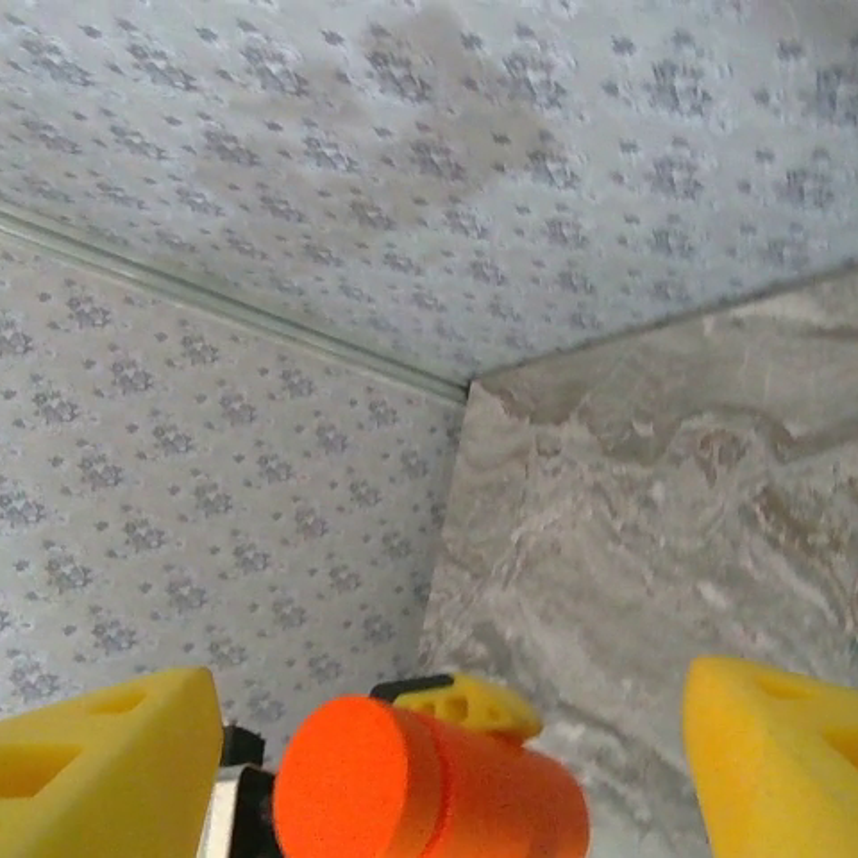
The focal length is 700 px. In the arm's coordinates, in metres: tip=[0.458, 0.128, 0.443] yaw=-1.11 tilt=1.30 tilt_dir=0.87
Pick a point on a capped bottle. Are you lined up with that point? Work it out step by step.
Capped bottle: pixel (422, 787)
Going straight down, the gripper lands: right of the picture
Gap right in the picture ≈ -0.106 m
Gap up in the picture ≈ 0.009 m
Picture right, in the arm's axes = (cos(yaw), sin(yaw)) = (cos(-1.11), sin(-1.11)) = (0.445, -0.896)
Picture up, in the arm's axes = (-sin(yaw), cos(yaw)) = (0.896, 0.445)
Move = gap right * picture right + gap up * picture up = -0.106 * (0.445, -0.896) + 0.009 * (0.896, 0.445) = (-0.039, 0.099) m
Target = tip + move = (0.458, 0.128) + (-0.039, 0.099) = (0.419, 0.227) m
Length of the move = sqrt((-0.039)^2 + 0.099^2) = 0.106 m
Lined up (within 0.02 m)? 0.106 >= 0.02, so no
